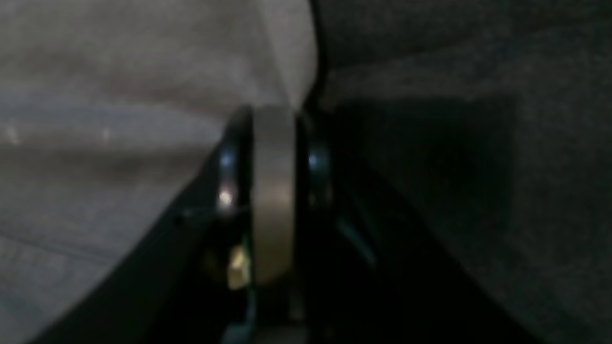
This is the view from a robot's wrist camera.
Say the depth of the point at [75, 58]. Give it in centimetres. about 12.2 cm
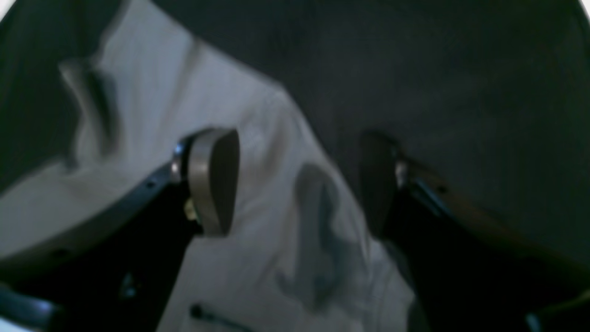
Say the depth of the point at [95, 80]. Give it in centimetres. about 27.0 cm
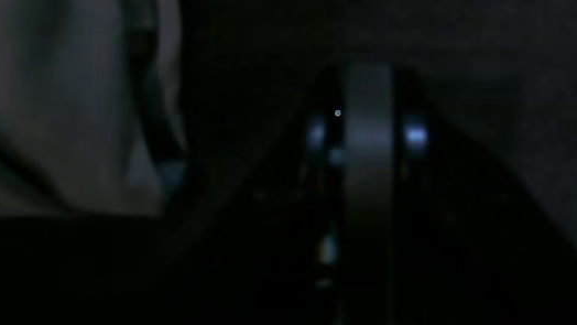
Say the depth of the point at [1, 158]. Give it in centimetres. about 17.3 cm
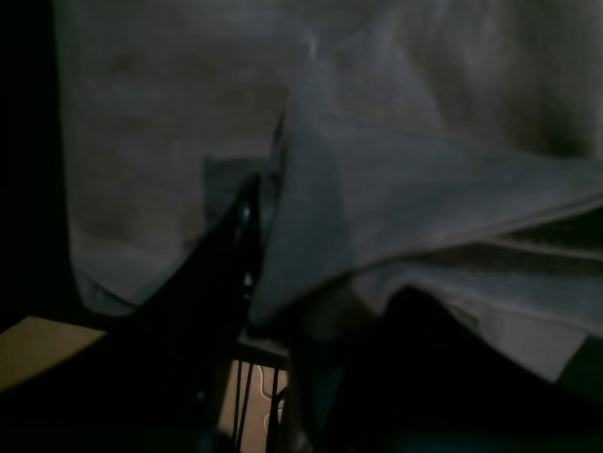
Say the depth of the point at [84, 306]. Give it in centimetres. about 19.0 cm
